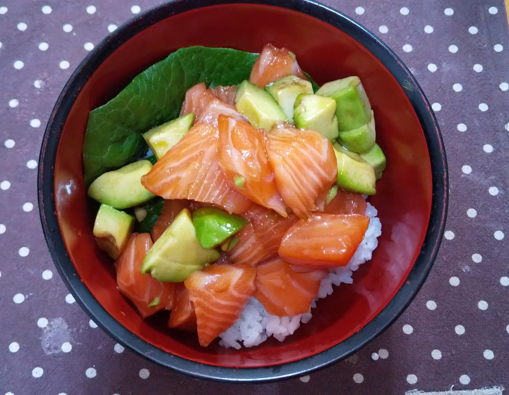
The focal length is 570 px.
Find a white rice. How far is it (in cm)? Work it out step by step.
Pixel: (286, 326)
Endpoints: (227, 347), (381, 233)
Size in pixels = sqrt((381 - 227)**2 + (347 - 233)**2) = 192 px
Real size ~ 7.9 cm
Distance from the camera = focal length * real size / size in pixels = 570 * 7.9 / 192 = 23.5 cm
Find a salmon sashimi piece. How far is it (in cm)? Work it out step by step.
Pixel: (194, 172)
Endpoints: (163, 155), (250, 204)
Size in pixels = sqrt((250 - 163)**2 + (204 - 155)**2) = 100 px
Real size ~ 3.7 cm
Distance from the camera = focal length * real size / size in pixels = 570 * 3.7 / 100 = 21.1 cm
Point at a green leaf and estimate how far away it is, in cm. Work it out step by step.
Pixel: (154, 104)
Endpoints: (83, 156), (234, 49)
Size in pixels = sqrt((234 - 83)**2 + (156 - 49)**2) = 185 px
Real size ~ 7.6 cm
Distance from the camera = focal length * real size / size in pixels = 570 * 7.6 / 185 = 23.4 cm
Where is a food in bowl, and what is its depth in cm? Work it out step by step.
Pixel: (233, 190)
Endpoints: (85, 170), (376, 211)
Size in pixels = sqrt((376 - 85)**2 + (211 - 170)**2) = 294 px
Real size ~ 11.4 cm
Distance from the camera = focal length * real size / size in pixels = 570 * 11.4 / 294 = 22.1 cm
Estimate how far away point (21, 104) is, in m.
0.273
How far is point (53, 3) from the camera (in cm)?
28.5
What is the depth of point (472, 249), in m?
0.261
